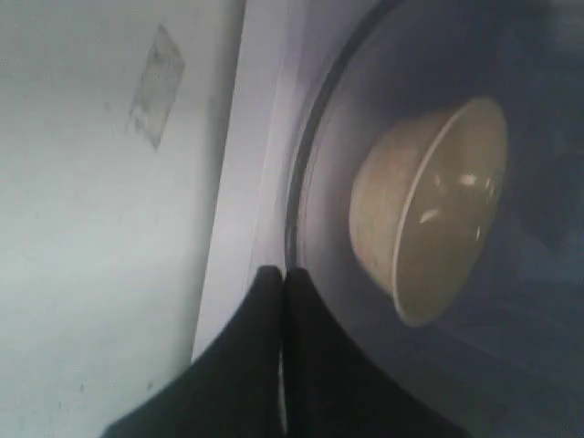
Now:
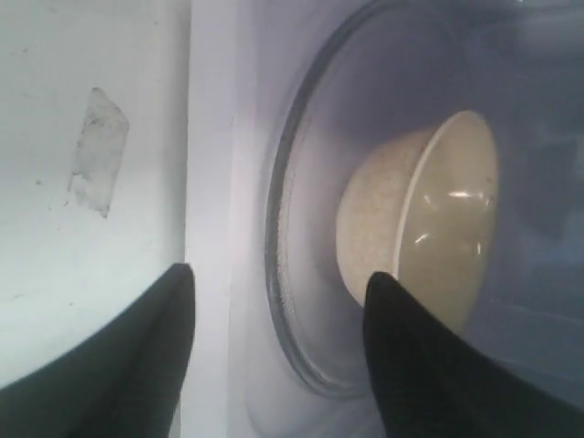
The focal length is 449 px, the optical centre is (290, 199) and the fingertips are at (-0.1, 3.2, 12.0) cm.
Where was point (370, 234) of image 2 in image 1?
[381, 199]
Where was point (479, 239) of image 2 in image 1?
[479, 225]
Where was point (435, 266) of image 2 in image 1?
[435, 243]
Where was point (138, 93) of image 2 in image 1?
[196, 37]
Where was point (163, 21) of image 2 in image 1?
out of view
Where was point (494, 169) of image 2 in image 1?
[503, 159]
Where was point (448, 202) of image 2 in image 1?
[456, 185]
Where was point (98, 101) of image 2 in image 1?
[161, 39]
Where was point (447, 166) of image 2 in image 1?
[460, 148]
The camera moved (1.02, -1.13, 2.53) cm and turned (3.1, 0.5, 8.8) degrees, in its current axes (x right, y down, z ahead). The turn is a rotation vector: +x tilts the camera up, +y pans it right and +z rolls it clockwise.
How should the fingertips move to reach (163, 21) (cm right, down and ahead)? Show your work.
In image 1: out of view, so can't triangulate
Depth by eye ~ 22.0 cm
Right of the camera = (x - centre x) * depth / focal length = (163 - 290) * 22.0 / 449 = -6.2 cm
Down from the camera = (y - centre y) * depth / focal length = (21 - 199) * 22.0 / 449 = -8.7 cm
Offset = (right, down, depth) - fingertips = (-6.2, -8.7, 22.0) - (-0.1, 3.2, 12.0) = (-6.1, -11.9, 10.0) cm
Between the fingers? no
